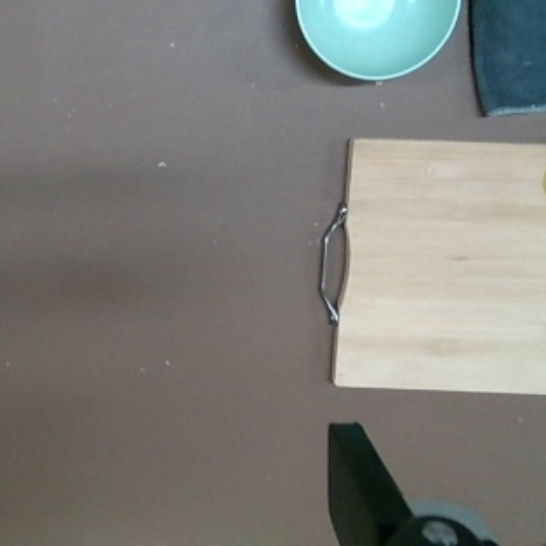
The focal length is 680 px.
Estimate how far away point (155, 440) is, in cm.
66.4
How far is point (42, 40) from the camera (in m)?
0.600
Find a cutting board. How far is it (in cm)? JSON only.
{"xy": [472, 282], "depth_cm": 62.1}
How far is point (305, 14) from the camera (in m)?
0.558
